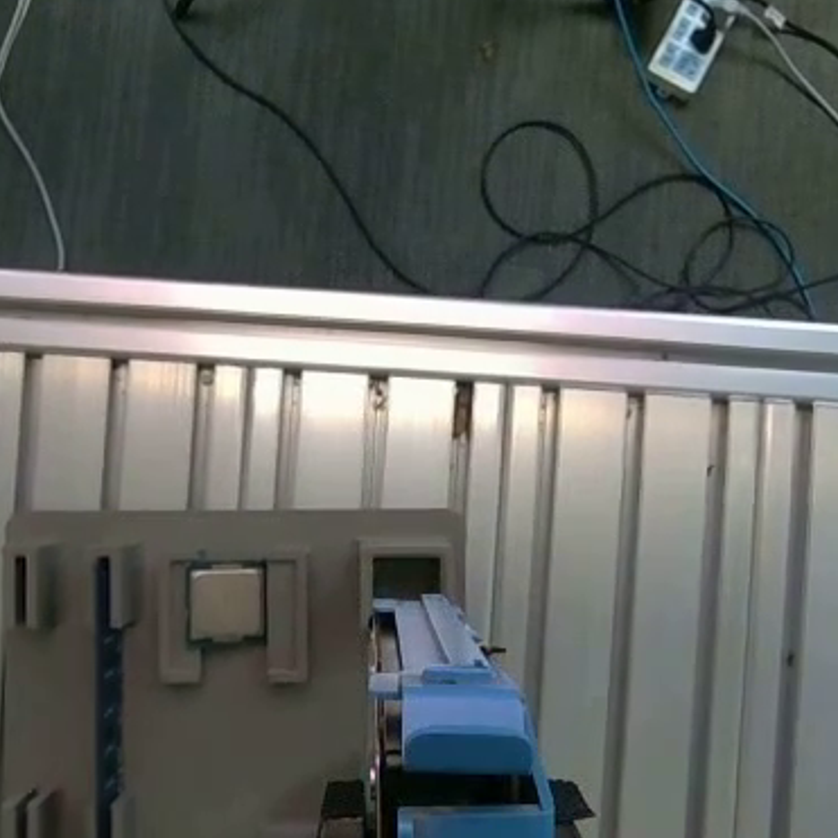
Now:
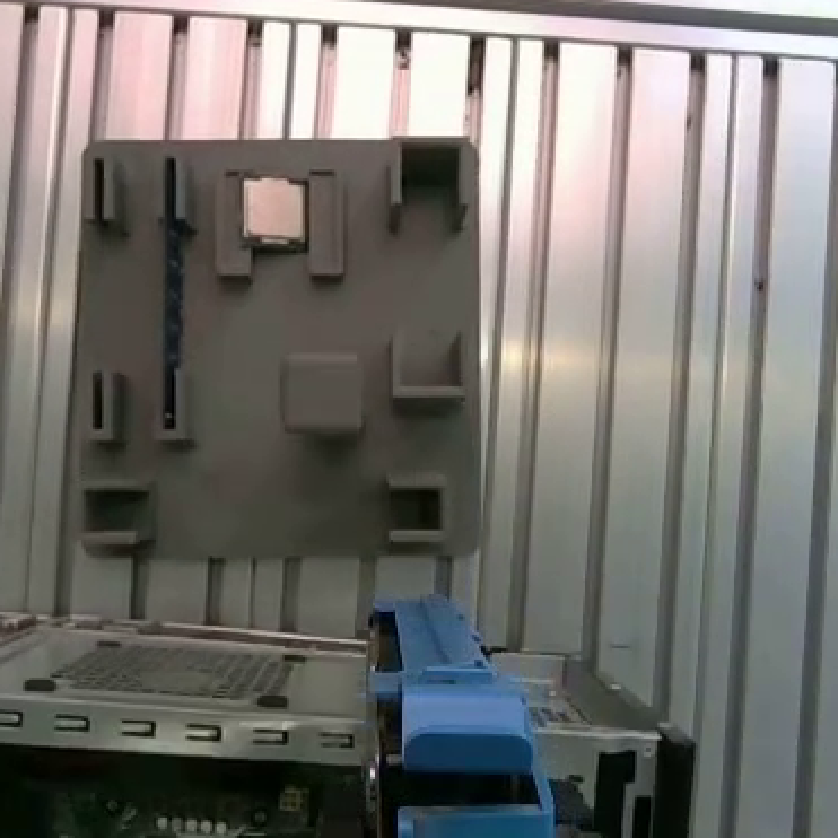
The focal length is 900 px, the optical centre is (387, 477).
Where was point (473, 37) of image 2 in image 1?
[459, 380]
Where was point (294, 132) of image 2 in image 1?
[252, 500]
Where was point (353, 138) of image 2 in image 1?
[320, 509]
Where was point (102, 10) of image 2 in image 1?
[28, 352]
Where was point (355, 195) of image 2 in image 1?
[321, 584]
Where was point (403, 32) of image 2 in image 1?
[378, 374]
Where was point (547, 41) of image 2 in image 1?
[543, 384]
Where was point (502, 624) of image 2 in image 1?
out of view
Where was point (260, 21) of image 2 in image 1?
[212, 363]
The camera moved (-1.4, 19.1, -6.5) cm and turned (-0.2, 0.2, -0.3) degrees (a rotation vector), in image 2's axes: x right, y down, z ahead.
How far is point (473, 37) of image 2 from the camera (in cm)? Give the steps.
Match in image 1: (459, 380)
Lens distortion: small
Without the rotation = (459, 380) rotated by (0.2, -0.2, 0.3) degrees = (456, 377)
Disparity in y = 377 − 37 = 340 px
Pixels from centre = 377 − 477 = -100 px
Depth = (focal length × move down − pixels from centre × move ahead) / disparity = (900 × 19.1 − (-100) × (-6.5)) / 340 = (17190 − 650) / 340 = 16540 / 340 = 48.6 cm
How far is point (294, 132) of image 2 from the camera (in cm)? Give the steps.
Match in image 1: (252, 500)
Lens distortion: small
Without the rotation = (252, 500) rotated by (0.2, -0.2, 0.3) degrees = (249, 496)
Disparity in y = 496 − 132 = 364 px
Pixels from centre = 496 − 477 = 19 px
Depth = (focal length × move down − pixels from centre × move ahead) / disparity = (900 × 19.1 − 19 × (-6.5)) / 364 = (17190 − (-123.5)) / 364 = 17313.5 / 364 = 47.6 cm
